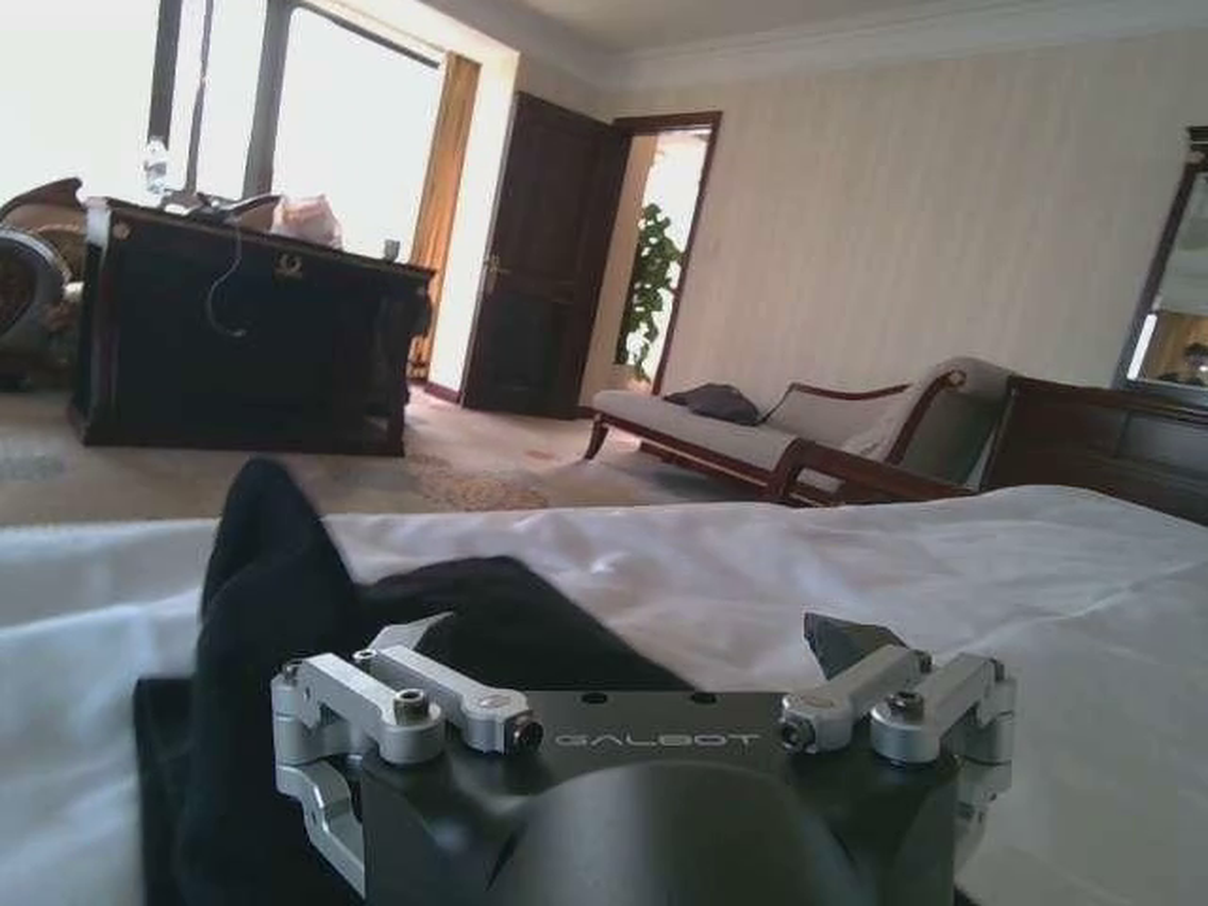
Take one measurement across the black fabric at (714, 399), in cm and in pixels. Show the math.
True size ≈ 42.4 cm
Edge pixels: (679, 392), (757, 409)
Apparent size = √((757 − 679)² + (409 − 392)²) = 80 px
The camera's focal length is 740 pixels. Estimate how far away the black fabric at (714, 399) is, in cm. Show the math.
Distance from the camera = focal length × true size ÷ apparent size = 740 × 42.4 ÷ 80 = 392.2 cm
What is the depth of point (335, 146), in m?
4.400
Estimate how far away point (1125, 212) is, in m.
2.876
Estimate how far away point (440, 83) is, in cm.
456.5
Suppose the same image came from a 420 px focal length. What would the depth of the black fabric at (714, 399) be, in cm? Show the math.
Distance from the camera = focal length × true size ÷ apparent size = 420 × 42.4 ÷ 80 = 222.6 cm
